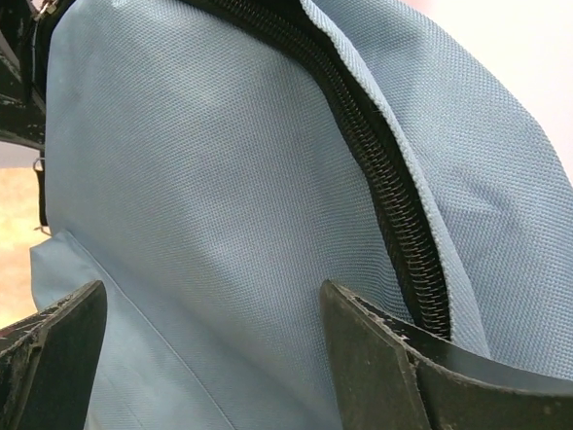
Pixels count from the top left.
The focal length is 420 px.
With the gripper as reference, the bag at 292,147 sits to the right.
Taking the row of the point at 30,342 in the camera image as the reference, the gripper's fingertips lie above it.
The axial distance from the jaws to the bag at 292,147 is 1.4 inches.
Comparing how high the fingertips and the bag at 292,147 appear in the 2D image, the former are lower.
